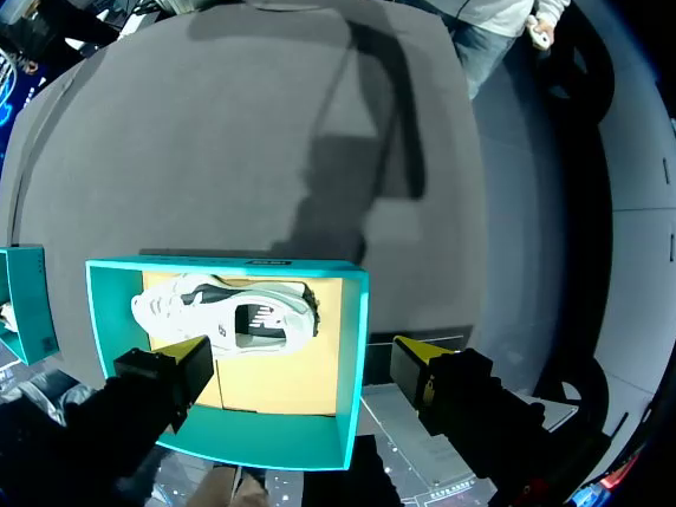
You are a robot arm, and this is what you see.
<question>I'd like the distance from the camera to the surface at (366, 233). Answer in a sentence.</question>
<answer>In camera coordinates, the surface at (366, 233) has a depth of 39.0 centimetres.</answer>
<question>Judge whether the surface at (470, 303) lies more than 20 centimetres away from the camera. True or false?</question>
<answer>true</answer>
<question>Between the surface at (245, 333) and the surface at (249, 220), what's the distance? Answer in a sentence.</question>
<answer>Measured in 3D, the distance from the surface at (245, 333) to the surface at (249, 220) is 17.1 centimetres.</answer>
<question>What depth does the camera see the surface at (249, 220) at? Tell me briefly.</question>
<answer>The depth at the surface at (249, 220) is 36.7 centimetres.</answer>
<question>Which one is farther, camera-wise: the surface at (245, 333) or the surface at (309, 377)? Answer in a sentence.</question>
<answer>When the surface at (245, 333) and the surface at (309, 377) are compared by camera distance, the farther is the surface at (309, 377).</answer>
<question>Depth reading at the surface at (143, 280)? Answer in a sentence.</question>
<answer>The z-distance from the camera to the surface at (143, 280) is 34.7 centimetres.</answer>
